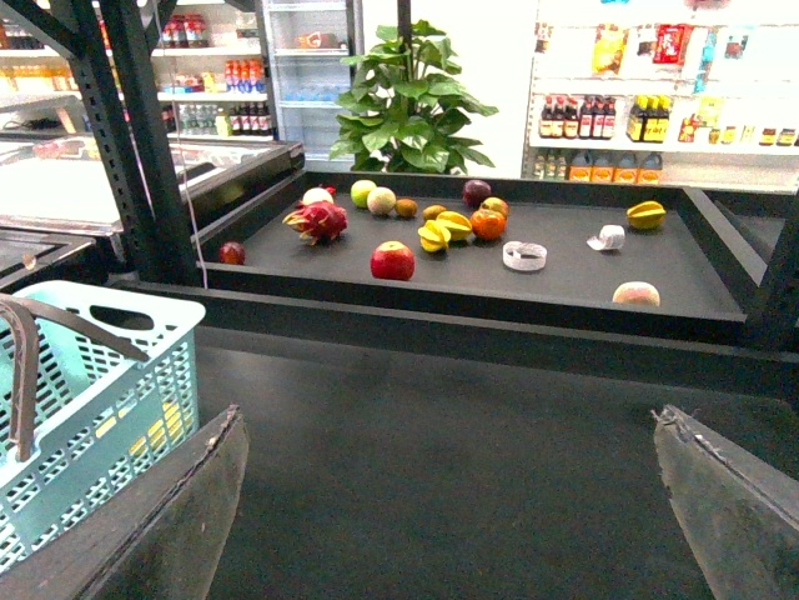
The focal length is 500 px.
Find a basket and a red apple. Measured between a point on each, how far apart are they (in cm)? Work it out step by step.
Basket: pixel (112, 411), depth ≈ 49.3 cm
Red apple: pixel (392, 259), depth ≈ 106.5 cm
Offset in the image plane ≈ 34.1 cm
Depth offset = 106.5 - 49.3 = 57.2 cm
Straight-line distance = √(offset in the image plane² + depth offset²) = √(34.1² + 57.2²) = 66.6 cm
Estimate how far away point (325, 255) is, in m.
1.228
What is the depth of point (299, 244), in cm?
128.9
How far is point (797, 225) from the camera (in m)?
0.644
